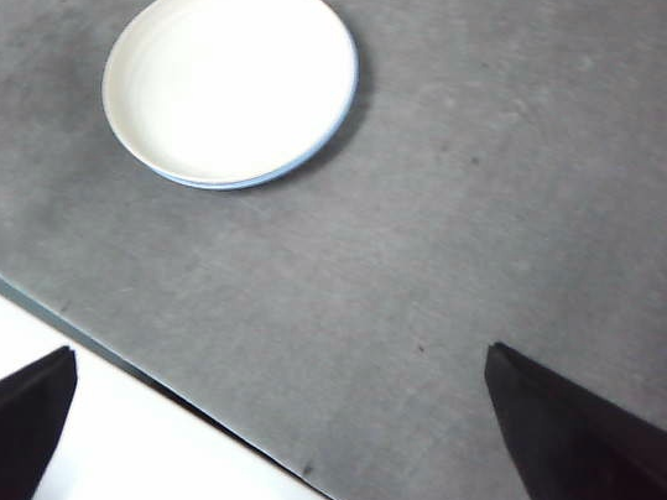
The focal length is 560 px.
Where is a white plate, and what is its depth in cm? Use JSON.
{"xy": [228, 74], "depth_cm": 47.8}
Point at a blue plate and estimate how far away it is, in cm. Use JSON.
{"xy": [334, 120], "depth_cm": 42.2}
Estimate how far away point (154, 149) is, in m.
0.452
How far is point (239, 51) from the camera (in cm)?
48.5
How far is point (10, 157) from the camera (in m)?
0.499
